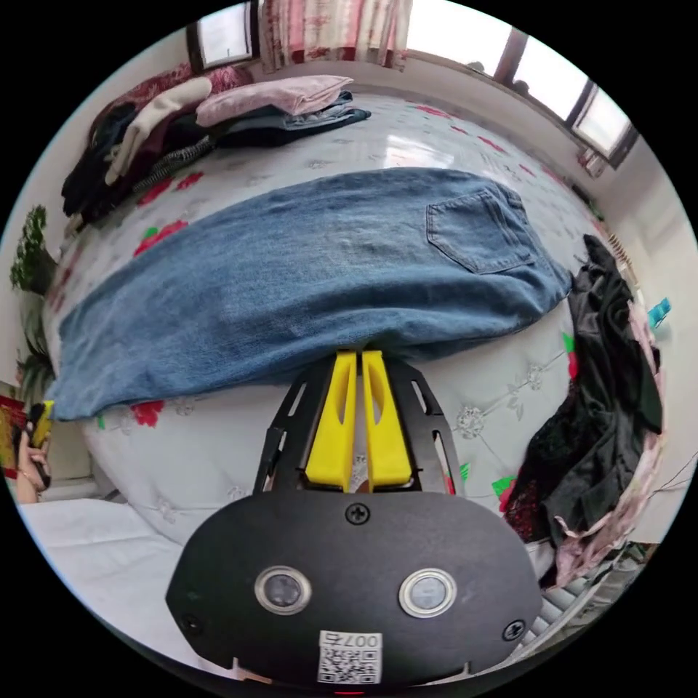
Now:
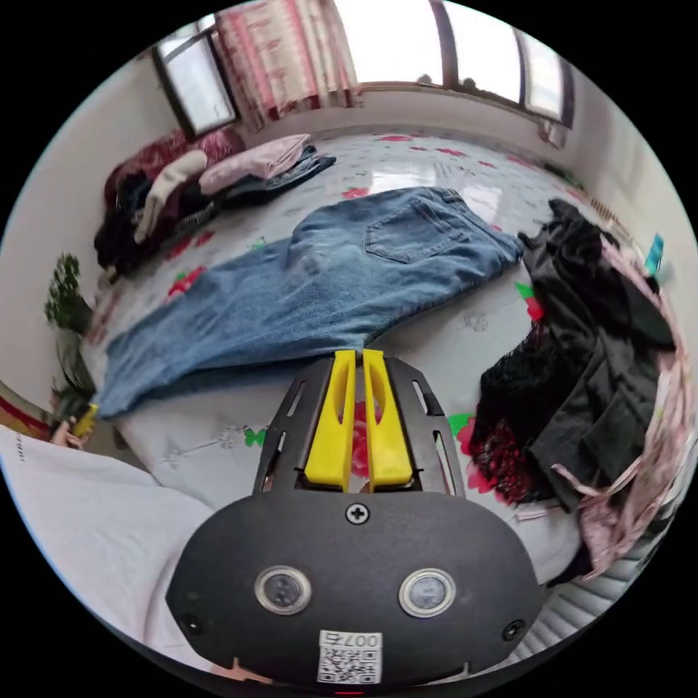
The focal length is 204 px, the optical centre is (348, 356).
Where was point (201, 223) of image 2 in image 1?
[188, 162]
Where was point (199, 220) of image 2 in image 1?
[186, 158]
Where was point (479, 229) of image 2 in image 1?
[541, 253]
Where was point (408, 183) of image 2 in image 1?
[459, 168]
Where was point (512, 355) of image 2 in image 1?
[556, 417]
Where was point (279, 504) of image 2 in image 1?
on the gripper
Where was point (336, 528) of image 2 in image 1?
on the gripper
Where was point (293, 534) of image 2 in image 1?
on the gripper
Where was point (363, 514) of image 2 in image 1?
on the gripper
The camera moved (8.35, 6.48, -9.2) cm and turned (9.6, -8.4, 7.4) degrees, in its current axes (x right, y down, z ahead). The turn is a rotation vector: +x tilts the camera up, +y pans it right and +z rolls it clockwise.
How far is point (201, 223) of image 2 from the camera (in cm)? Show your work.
In image 1: (188, 162)
Lens distortion: too large to triangulate
Estimated depth ~ 51.9 cm
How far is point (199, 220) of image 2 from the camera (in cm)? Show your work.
In image 1: (186, 158)
Lens distortion: too large to triangulate
Estimated depth ~ 50.4 cm
